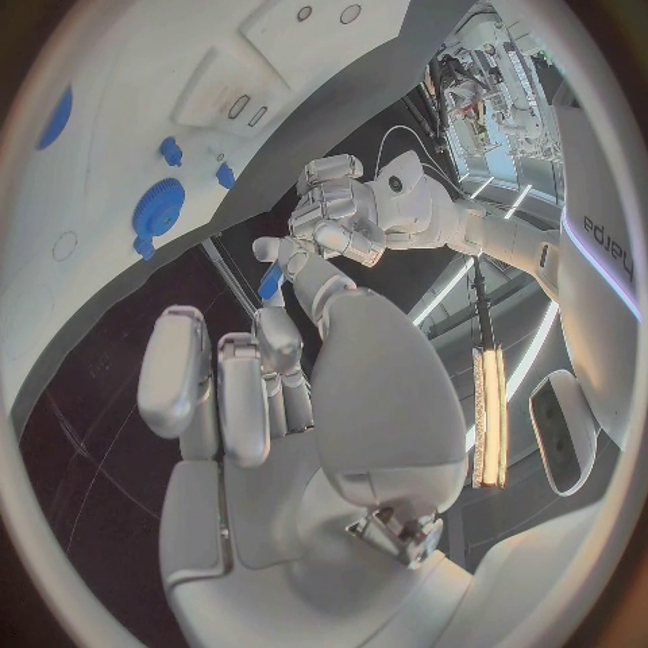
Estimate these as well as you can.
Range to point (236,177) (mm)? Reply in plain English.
242mm.
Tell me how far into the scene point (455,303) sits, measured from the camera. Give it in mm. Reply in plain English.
Estimated at 2845mm.
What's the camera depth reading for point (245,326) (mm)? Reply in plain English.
Roughly 919mm from the viewpoint.
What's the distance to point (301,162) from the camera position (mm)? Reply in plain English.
Roughly 435mm from the viewpoint.
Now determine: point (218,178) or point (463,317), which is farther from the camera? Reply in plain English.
Farther: point (463,317)
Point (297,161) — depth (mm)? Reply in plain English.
About 402mm.
